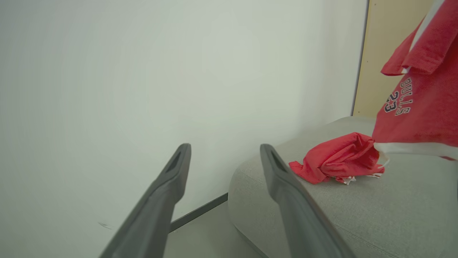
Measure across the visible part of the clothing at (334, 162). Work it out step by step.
Actual span ~ 11.3 cm
Opposite edges: (328, 140), (341, 182)
Span in the image = sqrt((341 - 328)**2 + (182 - 140)**2) = 44 px
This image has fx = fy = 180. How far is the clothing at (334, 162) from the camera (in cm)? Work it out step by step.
Distance from the camera = focal length * actual span / span in the image = 180 * 11.3 / 44 = 46.2 cm
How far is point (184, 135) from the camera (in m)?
0.759
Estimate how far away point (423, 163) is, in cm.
52.8
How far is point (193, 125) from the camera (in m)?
0.776
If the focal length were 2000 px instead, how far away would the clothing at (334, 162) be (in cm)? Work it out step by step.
Distance from the camera = focal length * actual span / span in the image = 2000 * 11.3 / 44 = 513.6 cm
